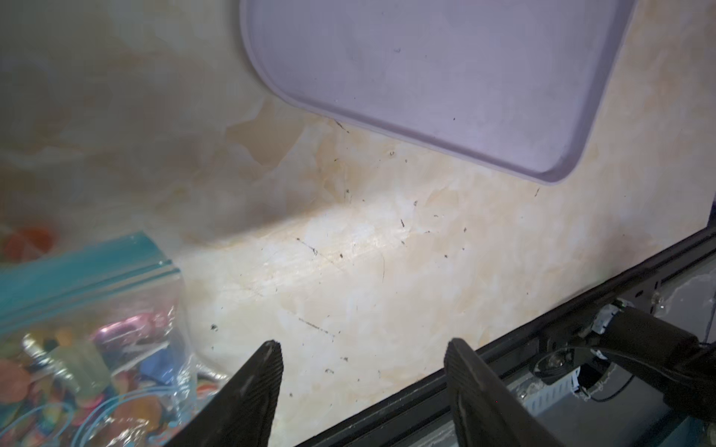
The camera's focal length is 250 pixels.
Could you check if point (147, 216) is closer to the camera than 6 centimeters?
No
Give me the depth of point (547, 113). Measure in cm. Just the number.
20.9
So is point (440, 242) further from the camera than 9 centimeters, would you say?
Yes
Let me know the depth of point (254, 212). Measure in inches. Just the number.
5.9
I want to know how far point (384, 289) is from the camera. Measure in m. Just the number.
0.194
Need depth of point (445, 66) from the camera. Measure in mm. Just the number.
169
